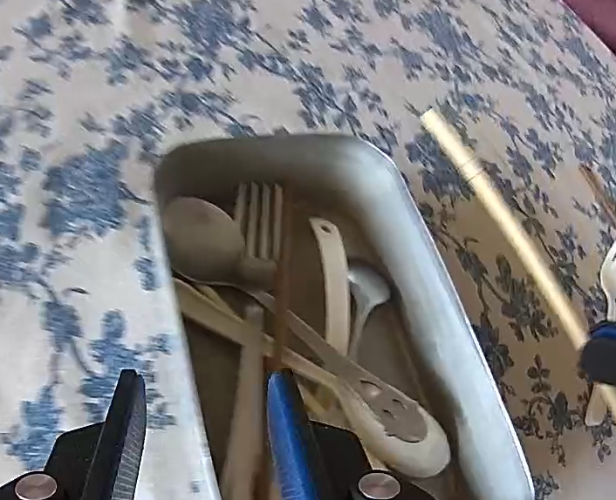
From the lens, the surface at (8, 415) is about 198 millimetres away.
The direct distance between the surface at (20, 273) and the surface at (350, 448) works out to 209 millimetres.
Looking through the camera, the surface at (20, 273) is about 237 millimetres away.
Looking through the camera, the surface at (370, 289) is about 274 millimetres away.
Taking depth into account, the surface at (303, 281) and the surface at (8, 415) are 157 millimetres apart.
